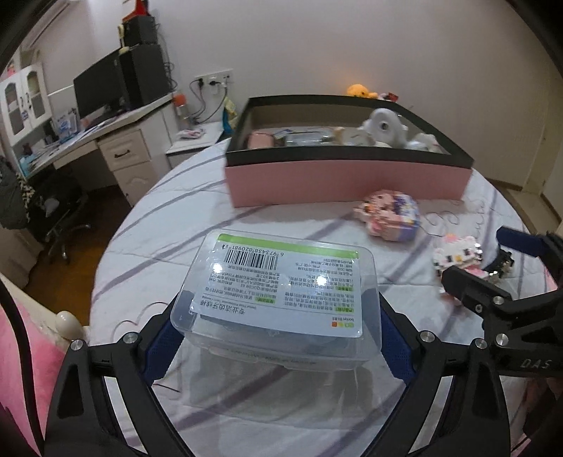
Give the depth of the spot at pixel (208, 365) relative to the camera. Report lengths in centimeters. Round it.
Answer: ~11 centimeters
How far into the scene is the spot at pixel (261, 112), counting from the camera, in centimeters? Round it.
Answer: ~34 centimeters
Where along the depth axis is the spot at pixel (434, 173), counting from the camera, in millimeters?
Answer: ~175 millimeters
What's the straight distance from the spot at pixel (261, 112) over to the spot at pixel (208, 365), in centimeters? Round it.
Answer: ~37 centimeters
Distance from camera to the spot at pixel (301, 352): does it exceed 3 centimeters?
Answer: Yep
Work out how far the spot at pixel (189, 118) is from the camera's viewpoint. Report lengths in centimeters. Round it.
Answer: ~116 centimeters
